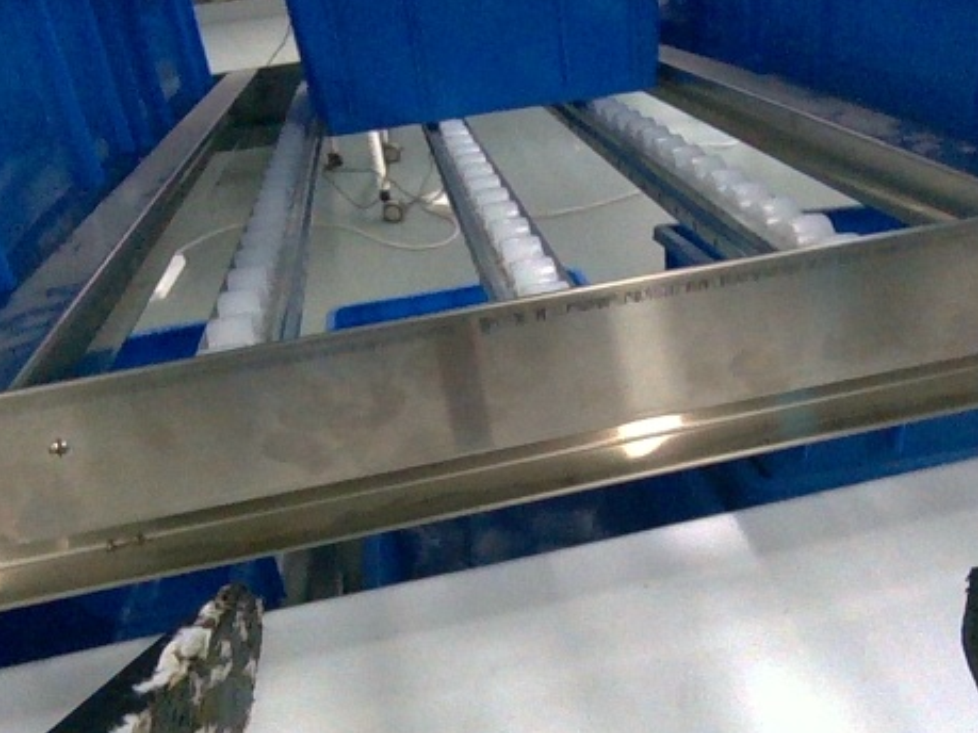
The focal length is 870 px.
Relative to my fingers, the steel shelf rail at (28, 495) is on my left.
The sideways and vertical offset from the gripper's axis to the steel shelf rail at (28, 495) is 8.0 inches left and 4.9 inches down.
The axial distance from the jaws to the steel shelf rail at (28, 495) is 7.5 inches.
